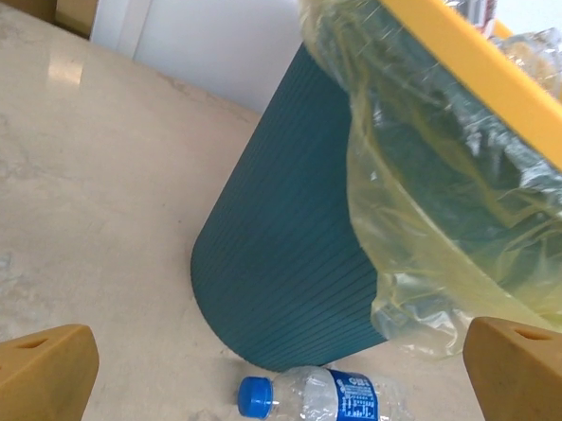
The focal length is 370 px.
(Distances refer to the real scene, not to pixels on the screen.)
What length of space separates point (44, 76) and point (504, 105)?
0.47 meters

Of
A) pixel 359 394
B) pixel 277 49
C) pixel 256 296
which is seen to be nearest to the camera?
pixel 256 296

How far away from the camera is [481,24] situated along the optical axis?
0.17 meters

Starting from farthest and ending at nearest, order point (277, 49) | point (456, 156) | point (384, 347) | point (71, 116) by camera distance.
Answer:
point (277, 49) → point (384, 347) → point (71, 116) → point (456, 156)

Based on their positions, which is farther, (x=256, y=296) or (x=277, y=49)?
(x=277, y=49)

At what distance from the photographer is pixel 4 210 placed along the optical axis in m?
0.31

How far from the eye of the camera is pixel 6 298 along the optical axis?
271 millimetres

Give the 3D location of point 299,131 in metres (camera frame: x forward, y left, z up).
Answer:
(0.210, -0.010, 0.045)

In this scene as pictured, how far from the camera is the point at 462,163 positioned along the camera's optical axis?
0.14m

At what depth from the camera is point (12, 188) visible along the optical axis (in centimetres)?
32.1

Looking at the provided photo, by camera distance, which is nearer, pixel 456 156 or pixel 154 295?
pixel 456 156

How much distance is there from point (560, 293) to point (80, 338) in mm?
195

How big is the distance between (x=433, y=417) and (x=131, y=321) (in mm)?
346

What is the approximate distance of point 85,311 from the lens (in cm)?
29.4

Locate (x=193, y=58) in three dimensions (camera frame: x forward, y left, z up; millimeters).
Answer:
(551, 132, 232)

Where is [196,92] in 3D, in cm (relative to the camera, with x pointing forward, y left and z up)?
(55.7, 12.9, 18.1)

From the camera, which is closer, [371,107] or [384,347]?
[371,107]

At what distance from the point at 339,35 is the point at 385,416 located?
309mm

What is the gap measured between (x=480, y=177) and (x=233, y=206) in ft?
0.59

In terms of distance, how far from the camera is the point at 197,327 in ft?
1.10

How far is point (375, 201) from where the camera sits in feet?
0.56

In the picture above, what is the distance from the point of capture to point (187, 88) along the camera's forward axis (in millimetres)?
548

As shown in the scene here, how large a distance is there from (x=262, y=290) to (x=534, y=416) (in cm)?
21.4
